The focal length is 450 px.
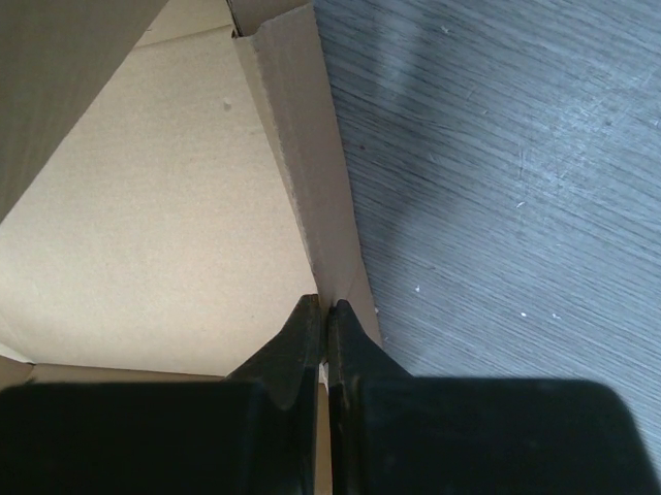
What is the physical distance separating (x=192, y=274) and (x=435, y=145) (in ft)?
0.457

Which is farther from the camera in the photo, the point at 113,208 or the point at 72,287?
the point at 72,287

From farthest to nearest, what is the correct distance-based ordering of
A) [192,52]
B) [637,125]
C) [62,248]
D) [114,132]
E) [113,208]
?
[62,248]
[113,208]
[114,132]
[192,52]
[637,125]

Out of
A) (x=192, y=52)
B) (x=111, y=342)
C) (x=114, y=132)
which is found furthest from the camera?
(x=111, y=342)

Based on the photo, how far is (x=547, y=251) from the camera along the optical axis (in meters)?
0.170

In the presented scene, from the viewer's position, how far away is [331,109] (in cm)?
15.9

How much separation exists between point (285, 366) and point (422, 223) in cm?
10.9

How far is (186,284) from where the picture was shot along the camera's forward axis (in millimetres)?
236

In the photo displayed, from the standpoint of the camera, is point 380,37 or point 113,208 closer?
point 380,37

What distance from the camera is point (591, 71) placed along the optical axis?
0.136 m

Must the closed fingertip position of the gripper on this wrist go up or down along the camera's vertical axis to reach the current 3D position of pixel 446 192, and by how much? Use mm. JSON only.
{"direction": "up", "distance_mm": 41}

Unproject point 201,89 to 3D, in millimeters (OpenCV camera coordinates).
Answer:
(-50, -62, 175)

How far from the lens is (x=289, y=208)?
0.636ft

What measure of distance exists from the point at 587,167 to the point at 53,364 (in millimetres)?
351

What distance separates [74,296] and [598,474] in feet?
0.972

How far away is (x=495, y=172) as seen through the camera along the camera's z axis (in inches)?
6.30

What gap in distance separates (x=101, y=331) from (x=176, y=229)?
11.2 centimetres

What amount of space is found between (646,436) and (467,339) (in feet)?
0.315

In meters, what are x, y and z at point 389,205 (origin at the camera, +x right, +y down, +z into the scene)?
(0.024, -0.017, 0.179)

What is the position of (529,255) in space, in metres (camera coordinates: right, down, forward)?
(0.077, 0.003, 0.173)

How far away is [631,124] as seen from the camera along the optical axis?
0.459 ft

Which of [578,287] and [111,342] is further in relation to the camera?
[111,342]

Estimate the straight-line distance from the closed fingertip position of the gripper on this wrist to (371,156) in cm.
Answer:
6.1

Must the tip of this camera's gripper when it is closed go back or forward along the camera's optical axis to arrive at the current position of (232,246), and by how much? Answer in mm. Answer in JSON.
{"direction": "forward", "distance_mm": 65}

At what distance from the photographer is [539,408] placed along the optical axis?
32 mm

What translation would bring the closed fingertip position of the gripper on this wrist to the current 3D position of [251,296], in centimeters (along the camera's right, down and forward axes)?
(-3.8, 0.5, 7.9)

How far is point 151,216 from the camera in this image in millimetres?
218
